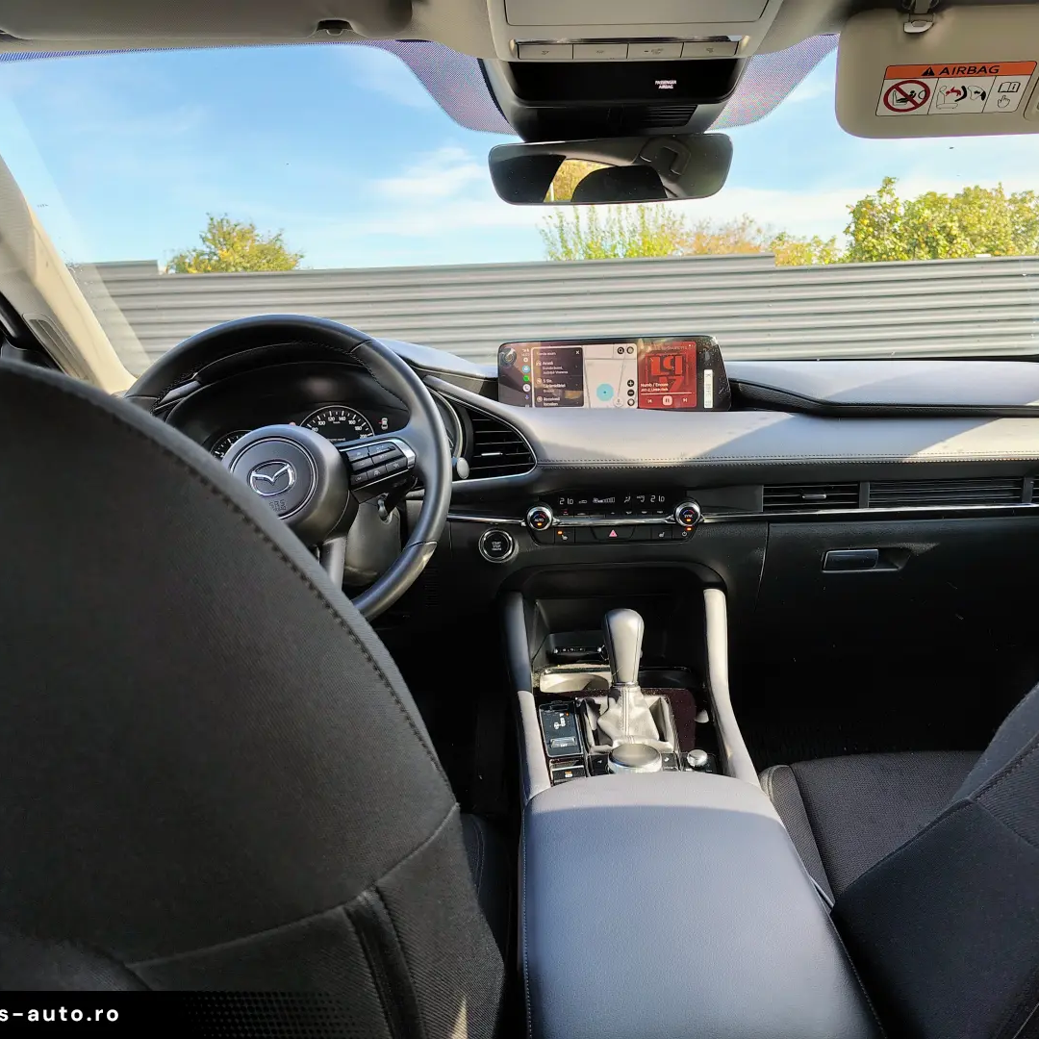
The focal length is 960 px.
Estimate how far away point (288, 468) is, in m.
1.009
